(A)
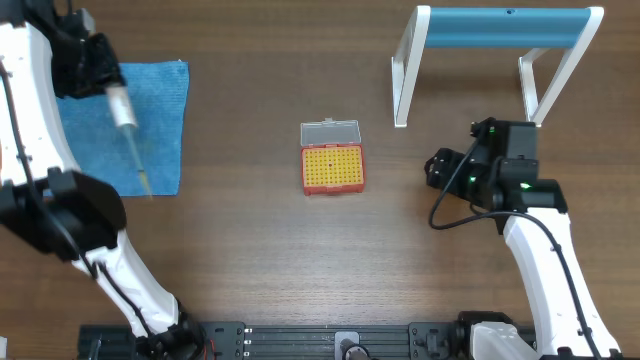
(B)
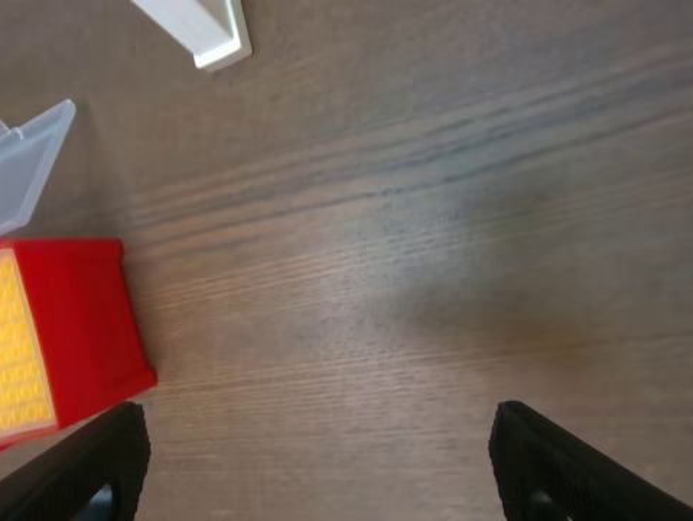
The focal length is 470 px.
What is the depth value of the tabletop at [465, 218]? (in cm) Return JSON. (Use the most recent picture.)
{"result_cm": 19.2}
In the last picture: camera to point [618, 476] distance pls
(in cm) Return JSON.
{"result_cm": 7.4}
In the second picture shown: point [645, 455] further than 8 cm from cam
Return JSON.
{"result": true}
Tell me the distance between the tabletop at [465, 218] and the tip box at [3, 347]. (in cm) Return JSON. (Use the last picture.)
{"result_cm": 21.0}
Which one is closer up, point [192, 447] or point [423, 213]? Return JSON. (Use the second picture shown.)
{"result": "point [423, 213]"}
